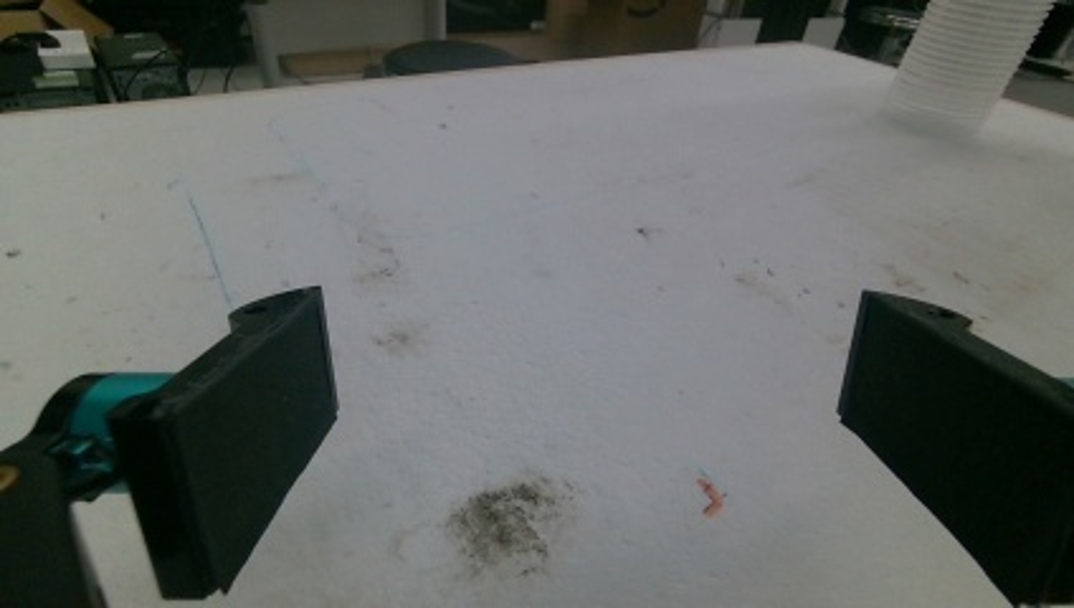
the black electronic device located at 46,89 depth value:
110 centimetres
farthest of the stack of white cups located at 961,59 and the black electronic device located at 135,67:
The black electronic device
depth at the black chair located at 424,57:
121 centimetres
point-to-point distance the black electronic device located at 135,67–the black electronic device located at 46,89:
21 centimetres
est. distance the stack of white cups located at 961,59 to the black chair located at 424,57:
106 centimetres
